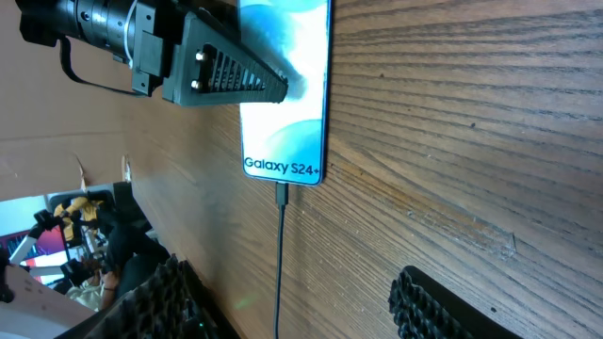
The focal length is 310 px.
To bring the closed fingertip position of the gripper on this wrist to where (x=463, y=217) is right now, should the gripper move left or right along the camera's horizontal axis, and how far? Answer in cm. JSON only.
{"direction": "right", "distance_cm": 9.7}

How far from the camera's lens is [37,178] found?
732mm

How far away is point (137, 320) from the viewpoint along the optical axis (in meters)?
0.063

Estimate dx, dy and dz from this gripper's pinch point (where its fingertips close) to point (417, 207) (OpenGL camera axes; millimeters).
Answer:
(79, 9, -106)

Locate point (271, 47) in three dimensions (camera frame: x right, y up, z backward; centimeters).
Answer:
(-2.2, 10.0, -25.2)

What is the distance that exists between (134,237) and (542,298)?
2.354 meters

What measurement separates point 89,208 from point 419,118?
374.4cm

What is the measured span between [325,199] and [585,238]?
0.167m

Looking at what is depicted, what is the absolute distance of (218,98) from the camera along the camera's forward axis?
0.223 meters

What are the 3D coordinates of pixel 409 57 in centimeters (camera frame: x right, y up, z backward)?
(6.8, 6.8, -18.7)

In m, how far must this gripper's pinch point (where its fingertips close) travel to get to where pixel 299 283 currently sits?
0.241

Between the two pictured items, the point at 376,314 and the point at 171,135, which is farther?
the point at 171,135

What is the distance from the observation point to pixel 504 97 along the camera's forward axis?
0.153 meters

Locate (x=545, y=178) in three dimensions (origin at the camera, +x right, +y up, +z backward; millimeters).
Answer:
(119, -5, -146)

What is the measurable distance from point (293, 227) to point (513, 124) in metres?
0.210

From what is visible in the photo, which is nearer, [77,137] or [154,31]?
[154,31]

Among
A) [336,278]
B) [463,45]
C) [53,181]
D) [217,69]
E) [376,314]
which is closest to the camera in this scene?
[463,45]

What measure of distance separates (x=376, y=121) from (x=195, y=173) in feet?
1.157

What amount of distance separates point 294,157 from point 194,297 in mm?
404

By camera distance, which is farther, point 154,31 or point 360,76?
point 360,76

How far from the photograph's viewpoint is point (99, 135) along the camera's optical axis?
79.4 centimetres

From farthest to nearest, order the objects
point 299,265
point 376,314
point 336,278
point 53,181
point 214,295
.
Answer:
point 53,181
point 214,295
point 299,265
point 336,278
point 376,314

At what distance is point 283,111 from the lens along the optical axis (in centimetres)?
26.3

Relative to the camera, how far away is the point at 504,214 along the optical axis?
0.162 metres

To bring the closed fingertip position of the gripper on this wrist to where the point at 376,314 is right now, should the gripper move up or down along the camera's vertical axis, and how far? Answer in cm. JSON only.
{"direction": "down", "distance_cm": 8.3}

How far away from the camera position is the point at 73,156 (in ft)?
2.527

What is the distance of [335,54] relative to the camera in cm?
22.9
